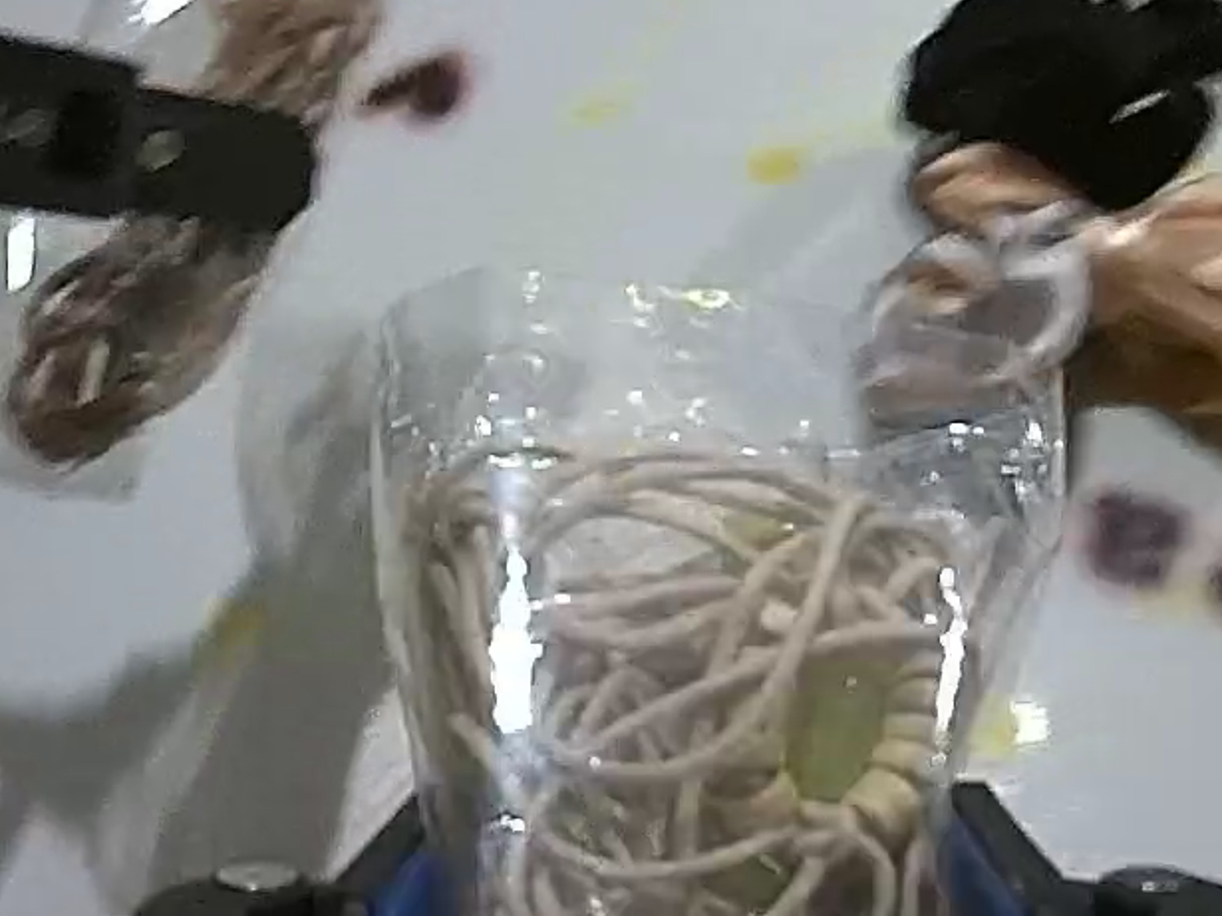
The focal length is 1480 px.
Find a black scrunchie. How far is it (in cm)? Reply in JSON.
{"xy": [1105, 90], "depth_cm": 29.3}
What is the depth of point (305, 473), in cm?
31.7
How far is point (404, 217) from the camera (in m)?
0.361
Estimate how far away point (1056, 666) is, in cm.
27.2
